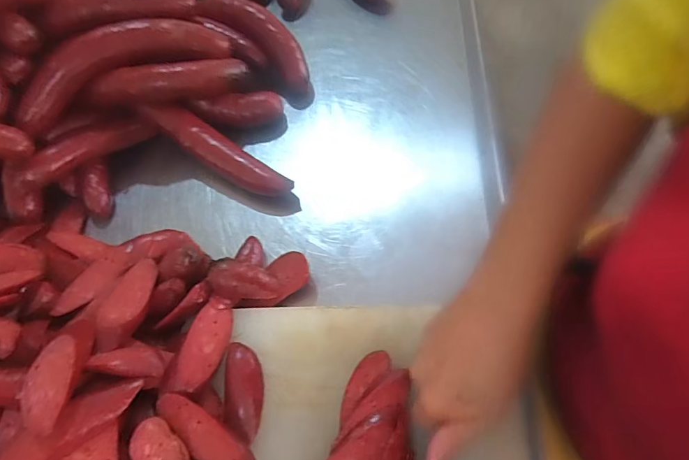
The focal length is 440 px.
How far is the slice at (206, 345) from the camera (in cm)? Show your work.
Endpoints: (225, 300), (182, 393)
Real span ≈ 8.9 cm
Apparent span = √((225 − 182)² + (393 − 300)²) = 102 px
Depth = focal length × real span ÷ apparent span = 440 × 8.9 ÷ 102 = 38.4 cm
